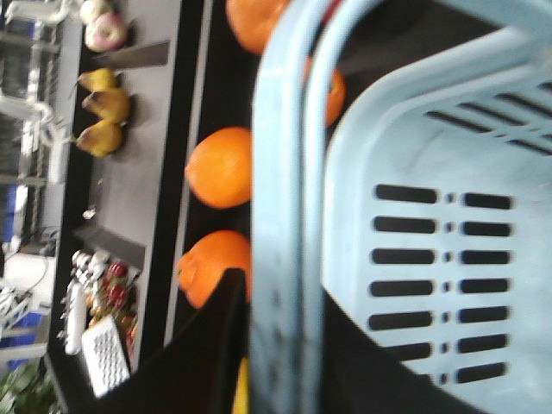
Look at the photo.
Q1. Gripper tips nearest to the basket at (420, 219) or the orange at (217, 172)?
A1. The basket

